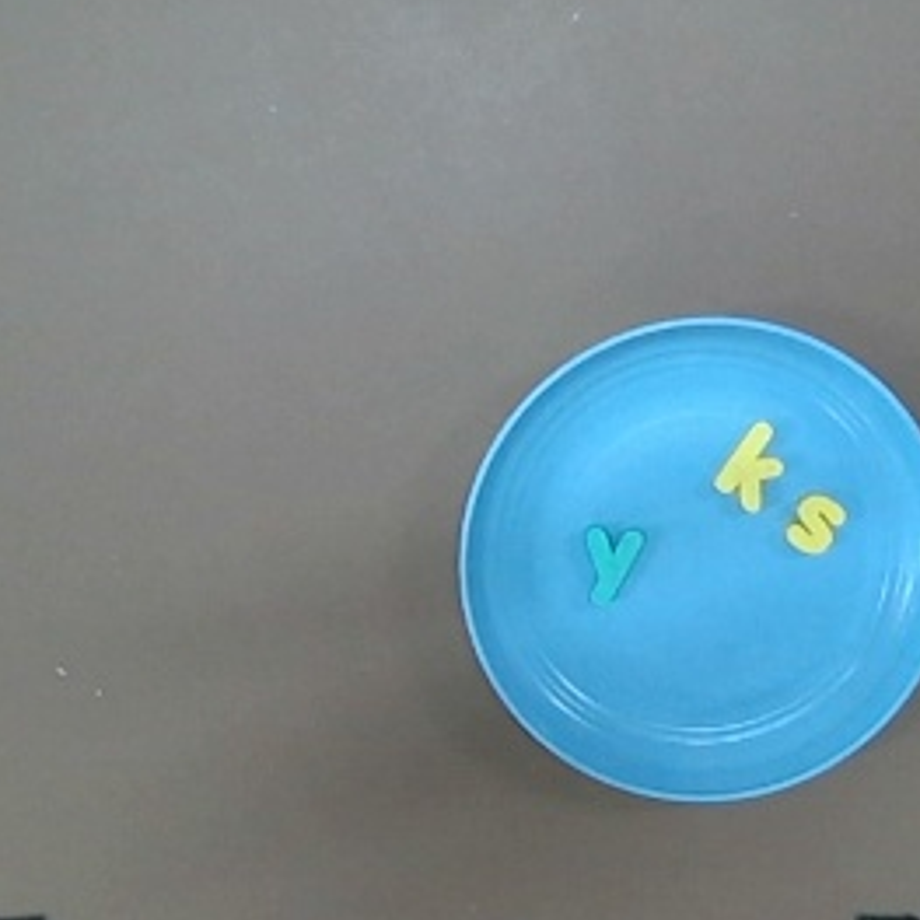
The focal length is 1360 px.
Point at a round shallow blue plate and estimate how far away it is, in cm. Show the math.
Position in the image: (697, 638)
Endpoints: (708, 320), (708, 799)
Size in pixels = 799 - 320 = 479 px
Real size ~ 19.4 cm
Depth = focal length * real size / size in pixels = 1360 * 19.4 / 479 = 55.1 cm
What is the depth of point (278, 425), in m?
0.55
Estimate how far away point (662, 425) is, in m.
0.55
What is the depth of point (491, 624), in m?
0.55
